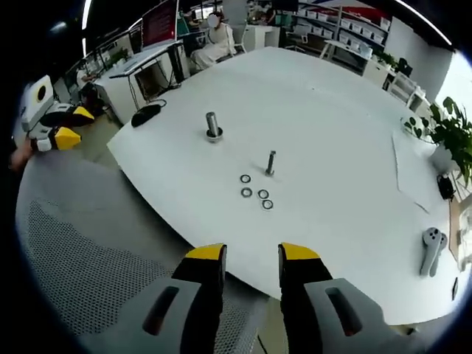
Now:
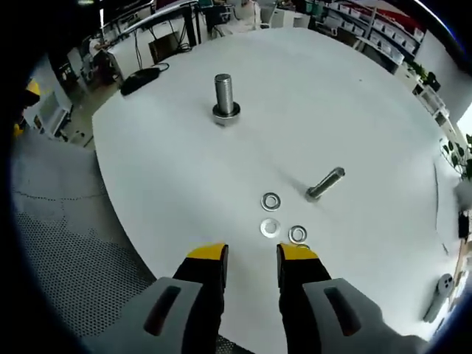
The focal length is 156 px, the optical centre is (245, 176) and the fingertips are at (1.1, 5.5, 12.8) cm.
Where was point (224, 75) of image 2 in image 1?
[211, 113]
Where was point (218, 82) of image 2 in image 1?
[208, 118]
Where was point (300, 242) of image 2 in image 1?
[265, 198]
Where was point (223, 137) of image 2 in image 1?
[213, 150]
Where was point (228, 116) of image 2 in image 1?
[216, 137]
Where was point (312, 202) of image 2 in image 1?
[269, 176]
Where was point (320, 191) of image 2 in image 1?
[271, 168]
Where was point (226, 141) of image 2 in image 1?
[216, 151]
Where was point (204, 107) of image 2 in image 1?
[198, 132]
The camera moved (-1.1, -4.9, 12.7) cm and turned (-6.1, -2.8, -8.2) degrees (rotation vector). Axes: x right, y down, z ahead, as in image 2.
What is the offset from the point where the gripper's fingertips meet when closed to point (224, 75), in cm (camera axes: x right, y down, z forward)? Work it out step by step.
Match in image 1: (211, 113)
Lens distortion: too large to triangulate
Depth by eye ≈ 14.3 cm
Right of the camera ≈ -2.3 cm
Down from the camera ≈ -11.0 cm
Offset = (right, down, depth) - fingertips = (-2.3, -11.0, 14.3) - (1.1, 5.5, 12.8) = (-3.4, -16.5, 1.5) cm
Would the fingertips close on that exact spot? no
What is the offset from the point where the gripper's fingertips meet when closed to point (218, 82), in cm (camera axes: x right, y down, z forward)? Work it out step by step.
Match in image 1: (208, 118)
Lens distortion: too large to triangulate
Depth by eye ≈ 14.2 cm
Right of the camera ≈ -2.9 cm
Down from the camera ≈ -9.9 cm
Offset = (right, down, depth) - fingertips = (-2.9, -9.9, 14.2) - (1.1, 5.5, 12.8) = (-4.0, -15.4, 1.4) cm
Would the fingertips close on that exact spot? no
